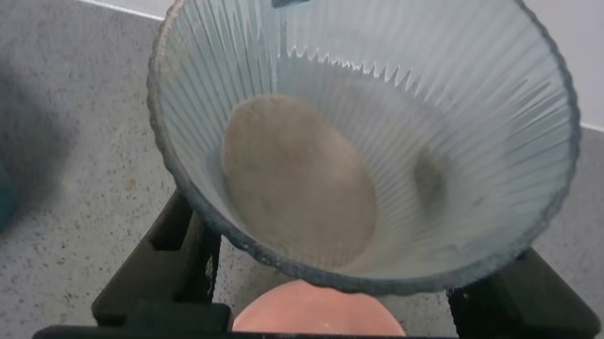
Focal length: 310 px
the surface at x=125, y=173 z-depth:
292 millimeters
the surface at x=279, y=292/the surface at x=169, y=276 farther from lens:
The surface at x=279, y=292
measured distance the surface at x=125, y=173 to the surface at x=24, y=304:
127 millimeters
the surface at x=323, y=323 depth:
259 millimeters
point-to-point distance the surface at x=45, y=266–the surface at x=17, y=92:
178 millimeters
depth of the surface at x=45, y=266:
252 millimeters
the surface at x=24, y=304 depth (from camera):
241 millimeters
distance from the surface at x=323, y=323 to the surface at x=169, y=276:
220 millimeters
